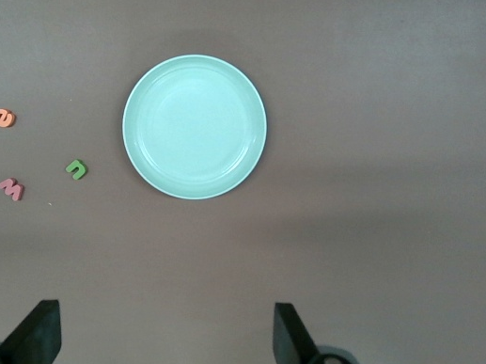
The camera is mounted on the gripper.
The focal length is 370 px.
Q1. Fingertips to the blue plate at [195, 120], what's the distance in centimeters?
A1. 38.3 centimetres

